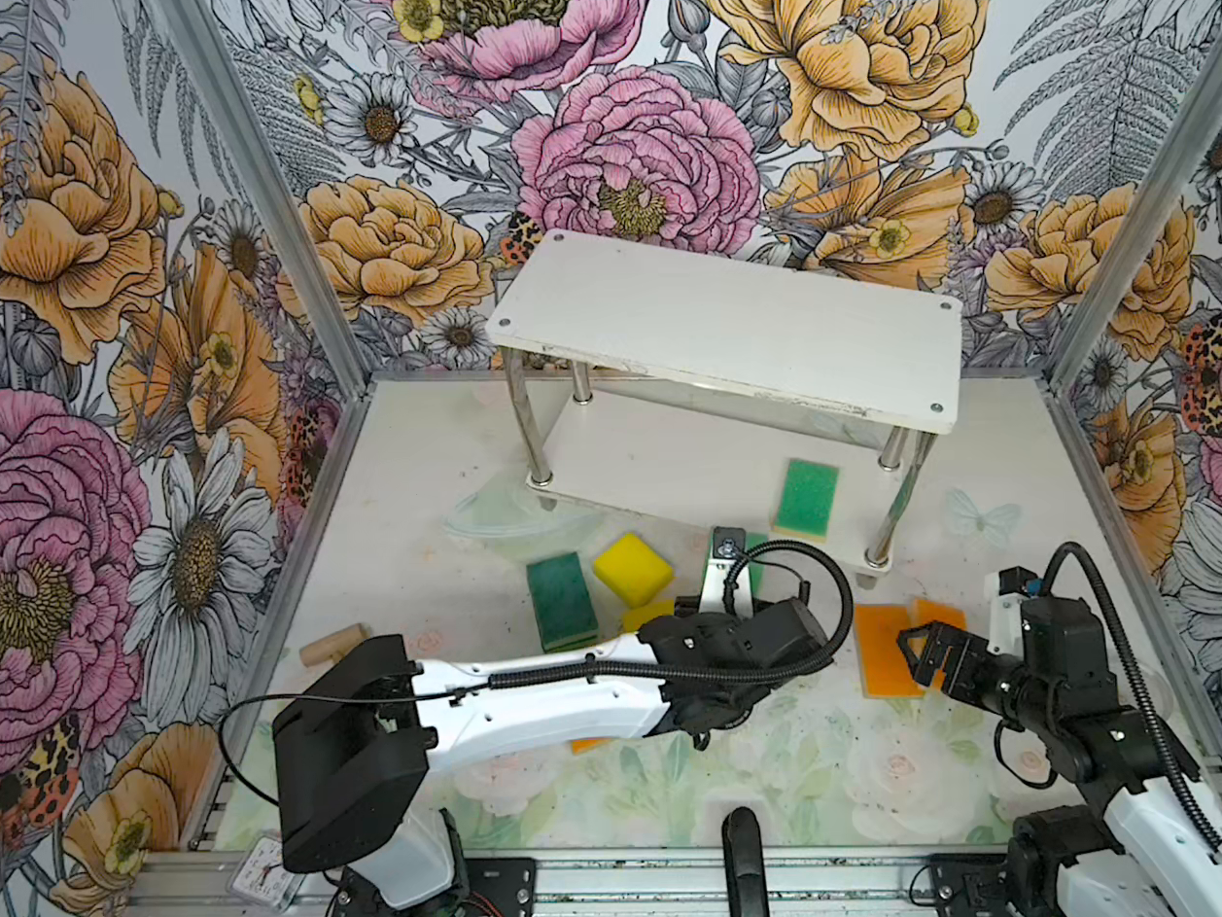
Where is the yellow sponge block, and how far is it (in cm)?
(639, 576), 99.2 cm
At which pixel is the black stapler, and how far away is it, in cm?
(742, 831), 76.4 cm
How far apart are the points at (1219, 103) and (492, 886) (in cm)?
123.2
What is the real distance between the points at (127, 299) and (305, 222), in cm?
35.0
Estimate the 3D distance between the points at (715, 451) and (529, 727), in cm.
63.0
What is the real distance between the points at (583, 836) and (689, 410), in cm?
58.6
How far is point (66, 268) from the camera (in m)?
0.683
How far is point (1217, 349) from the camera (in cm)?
92.9
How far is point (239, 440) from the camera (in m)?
0.955
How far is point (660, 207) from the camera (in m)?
1.053
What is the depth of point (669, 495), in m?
1.012
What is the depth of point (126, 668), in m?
0.754
